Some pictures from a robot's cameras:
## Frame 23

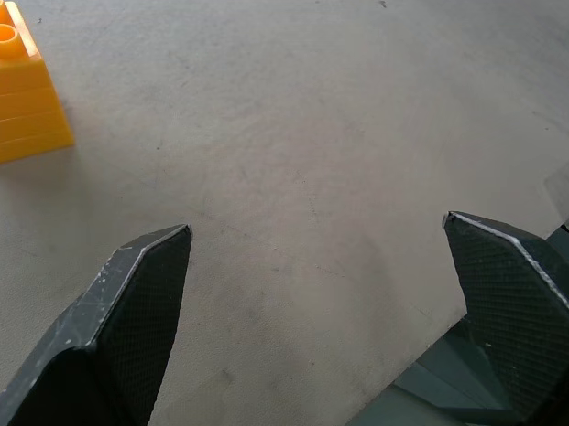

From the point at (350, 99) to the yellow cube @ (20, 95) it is 13.7 cm.
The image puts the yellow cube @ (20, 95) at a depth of 11.4 cm.
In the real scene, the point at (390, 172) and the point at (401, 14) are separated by 14.7 cm, point to point.
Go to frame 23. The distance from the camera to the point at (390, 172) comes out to 16.2 cm.
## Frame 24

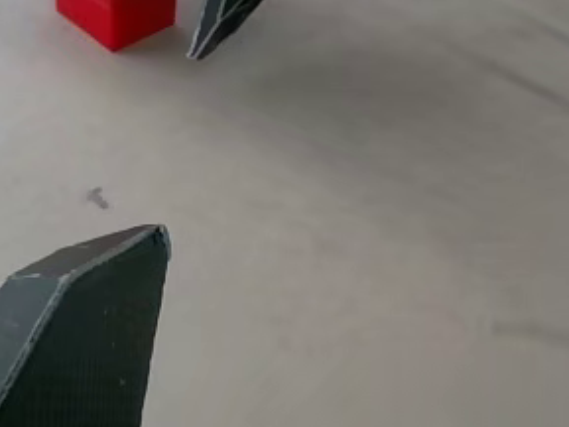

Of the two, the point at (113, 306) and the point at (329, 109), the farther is the point at (329, 109).
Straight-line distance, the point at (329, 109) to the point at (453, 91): 5.4 cm.
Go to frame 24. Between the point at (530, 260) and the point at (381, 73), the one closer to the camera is the point at (530, 260).
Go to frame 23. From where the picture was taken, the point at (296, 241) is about 13.3 cm away.
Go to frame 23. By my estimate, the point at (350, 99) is 18.2 cm from the camera.
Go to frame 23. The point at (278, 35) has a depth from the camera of 19.8 cm.
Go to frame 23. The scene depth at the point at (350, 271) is 13.2 cm.
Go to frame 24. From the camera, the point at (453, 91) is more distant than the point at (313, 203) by 5.0 cm.
